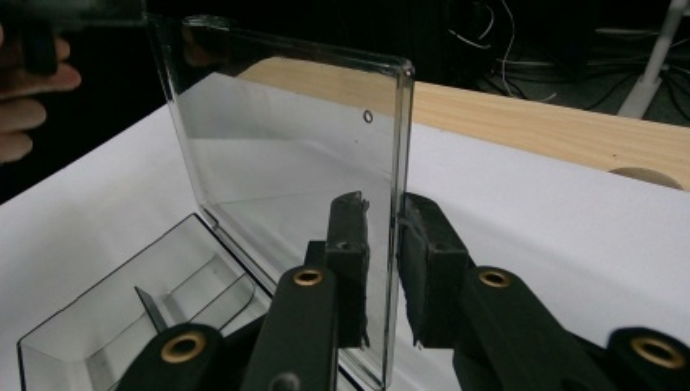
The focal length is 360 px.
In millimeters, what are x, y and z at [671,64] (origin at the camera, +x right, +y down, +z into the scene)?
(1199, -481, 1292)

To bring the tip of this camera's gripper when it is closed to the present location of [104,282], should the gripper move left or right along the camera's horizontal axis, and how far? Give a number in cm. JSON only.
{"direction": "left", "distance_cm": 16.0}

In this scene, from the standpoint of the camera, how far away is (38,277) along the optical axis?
0.320m

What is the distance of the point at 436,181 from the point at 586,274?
11.6 centimetres

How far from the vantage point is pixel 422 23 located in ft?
4.085

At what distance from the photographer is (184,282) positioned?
0.267 meters

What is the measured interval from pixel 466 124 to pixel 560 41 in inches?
53.80

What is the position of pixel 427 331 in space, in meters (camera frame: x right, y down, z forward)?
(0.018, 0.030, 0.077)

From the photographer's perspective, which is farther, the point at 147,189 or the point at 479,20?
the point at 479,20

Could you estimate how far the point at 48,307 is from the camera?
28.9 cm

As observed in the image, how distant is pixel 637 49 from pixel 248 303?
1.814m

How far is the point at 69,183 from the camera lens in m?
0.433

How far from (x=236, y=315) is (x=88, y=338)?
3.78 inches

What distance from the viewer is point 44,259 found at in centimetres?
33.5

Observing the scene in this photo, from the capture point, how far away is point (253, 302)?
0.238 meters

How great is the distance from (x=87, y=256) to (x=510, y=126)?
41.1cm

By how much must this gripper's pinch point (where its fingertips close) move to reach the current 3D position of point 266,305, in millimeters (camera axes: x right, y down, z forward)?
(-61, 66, 122)

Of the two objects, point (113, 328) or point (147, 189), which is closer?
point (113, 328)

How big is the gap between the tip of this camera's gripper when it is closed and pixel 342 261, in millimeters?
42

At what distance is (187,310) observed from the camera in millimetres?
248

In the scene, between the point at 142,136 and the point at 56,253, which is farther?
the point at 142,136

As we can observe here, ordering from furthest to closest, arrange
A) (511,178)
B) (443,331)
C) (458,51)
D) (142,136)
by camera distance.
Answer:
(458,51), (142,136), (511,178), (443,331)

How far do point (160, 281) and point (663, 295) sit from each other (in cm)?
30.3

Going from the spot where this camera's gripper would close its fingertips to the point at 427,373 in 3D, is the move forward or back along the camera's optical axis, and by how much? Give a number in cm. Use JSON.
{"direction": "forward", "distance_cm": 6.9}

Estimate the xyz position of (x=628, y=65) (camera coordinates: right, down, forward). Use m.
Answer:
(1.090, -0.496, 1.345)

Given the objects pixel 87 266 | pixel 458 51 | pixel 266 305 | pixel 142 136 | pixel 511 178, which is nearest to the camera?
pixel 266 305

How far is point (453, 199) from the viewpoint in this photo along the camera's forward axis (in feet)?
0.850
